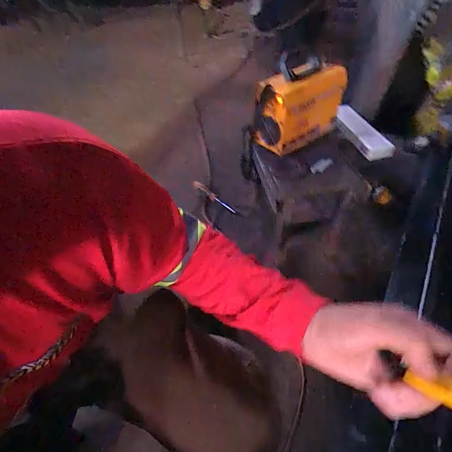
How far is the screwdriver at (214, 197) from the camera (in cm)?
120.0
